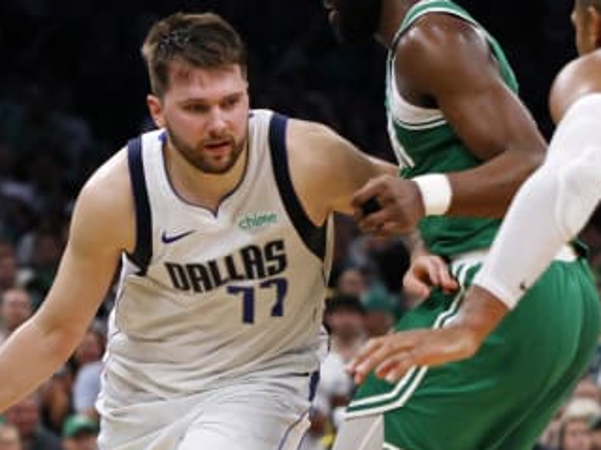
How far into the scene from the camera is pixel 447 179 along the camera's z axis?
5136 millimetres

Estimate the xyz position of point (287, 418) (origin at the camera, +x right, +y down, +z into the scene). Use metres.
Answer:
(-0.04, 0.55, 5.77)

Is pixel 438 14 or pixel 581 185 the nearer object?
pixel 581 185

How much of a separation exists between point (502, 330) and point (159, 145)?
1.17 m

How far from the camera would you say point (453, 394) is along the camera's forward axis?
5356 millimetres

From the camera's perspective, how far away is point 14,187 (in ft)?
51.2

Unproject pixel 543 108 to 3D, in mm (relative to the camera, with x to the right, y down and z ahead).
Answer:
(1910, -918, 15867)

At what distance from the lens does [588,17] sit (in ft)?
16.3

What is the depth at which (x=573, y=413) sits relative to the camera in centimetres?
1111

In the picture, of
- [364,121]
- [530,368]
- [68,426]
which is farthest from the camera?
[364,121]

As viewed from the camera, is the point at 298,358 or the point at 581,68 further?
the point at 298,358

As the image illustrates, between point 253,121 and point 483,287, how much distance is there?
1.47 meters

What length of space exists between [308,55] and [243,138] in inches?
456

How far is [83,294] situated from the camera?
5769 millimetres

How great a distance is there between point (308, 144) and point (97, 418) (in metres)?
6.18

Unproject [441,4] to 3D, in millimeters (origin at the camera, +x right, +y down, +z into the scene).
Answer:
(381, -594, 5449)

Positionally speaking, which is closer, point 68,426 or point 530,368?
point 530,368

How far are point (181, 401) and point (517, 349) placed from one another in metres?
1.03

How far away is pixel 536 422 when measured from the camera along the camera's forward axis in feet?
18.4

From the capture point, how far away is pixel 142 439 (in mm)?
5847

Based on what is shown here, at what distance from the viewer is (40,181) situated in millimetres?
15623

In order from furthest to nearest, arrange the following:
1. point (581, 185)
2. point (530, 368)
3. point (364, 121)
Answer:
point (364, 121) → point (530, 368) → point (581, 185)

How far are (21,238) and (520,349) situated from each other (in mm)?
9888
